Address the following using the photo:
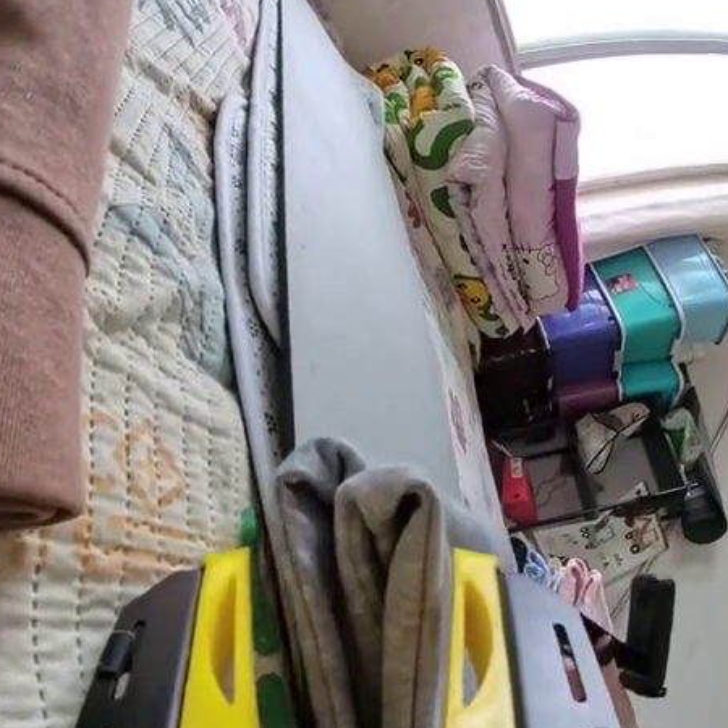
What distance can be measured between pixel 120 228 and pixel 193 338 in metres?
0.064

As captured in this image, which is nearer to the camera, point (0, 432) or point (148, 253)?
point (0, 432)

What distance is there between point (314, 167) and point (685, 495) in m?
2.509

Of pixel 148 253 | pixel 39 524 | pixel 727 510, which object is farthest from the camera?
pixel 727 510

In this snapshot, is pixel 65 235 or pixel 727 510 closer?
pixel 65 235

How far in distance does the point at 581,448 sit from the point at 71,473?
2.712m

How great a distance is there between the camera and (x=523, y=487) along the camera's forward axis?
2373 millimetres

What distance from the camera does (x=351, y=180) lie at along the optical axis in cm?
61.1

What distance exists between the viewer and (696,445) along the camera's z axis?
2182 mm

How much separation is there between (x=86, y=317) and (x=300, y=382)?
12.4 cm

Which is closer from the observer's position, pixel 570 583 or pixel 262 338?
pixel 262 338

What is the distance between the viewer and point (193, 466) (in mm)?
184

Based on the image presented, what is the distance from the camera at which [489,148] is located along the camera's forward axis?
129.8cm

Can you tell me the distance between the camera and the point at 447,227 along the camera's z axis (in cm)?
150.6

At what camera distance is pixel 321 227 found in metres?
0.391

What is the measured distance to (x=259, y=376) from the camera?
0.251 metres

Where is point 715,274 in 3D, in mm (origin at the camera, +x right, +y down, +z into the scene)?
(1829, -650, 2100)

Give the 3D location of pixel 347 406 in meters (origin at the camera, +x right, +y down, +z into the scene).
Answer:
(-0.011, 0.028, 0.311)

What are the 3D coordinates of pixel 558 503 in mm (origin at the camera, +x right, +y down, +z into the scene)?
(1228, 795, 2607)

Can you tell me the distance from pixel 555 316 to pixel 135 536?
244.0cm

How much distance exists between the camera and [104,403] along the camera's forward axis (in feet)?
0.504

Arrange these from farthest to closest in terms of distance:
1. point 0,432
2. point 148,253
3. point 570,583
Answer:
1. point 570,583
2. point 148,253
3. point 0,432

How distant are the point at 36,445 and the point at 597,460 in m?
2.691
